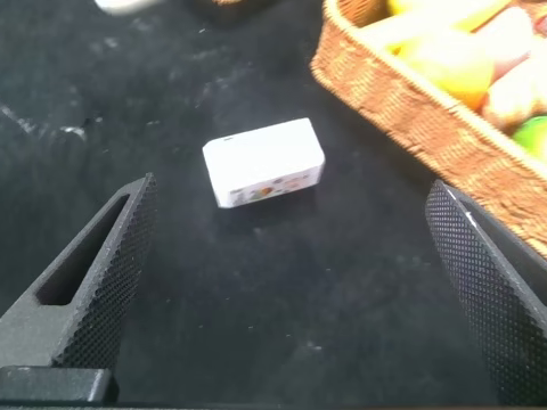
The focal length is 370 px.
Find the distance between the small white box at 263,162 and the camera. It's roughly 0.269 m from the lens.
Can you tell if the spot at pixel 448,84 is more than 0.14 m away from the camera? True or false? true
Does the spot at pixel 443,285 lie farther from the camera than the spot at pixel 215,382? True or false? true
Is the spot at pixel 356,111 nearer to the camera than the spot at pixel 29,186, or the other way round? I'd say the spot at pixel 29,186.
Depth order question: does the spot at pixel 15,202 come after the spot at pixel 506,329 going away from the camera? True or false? true
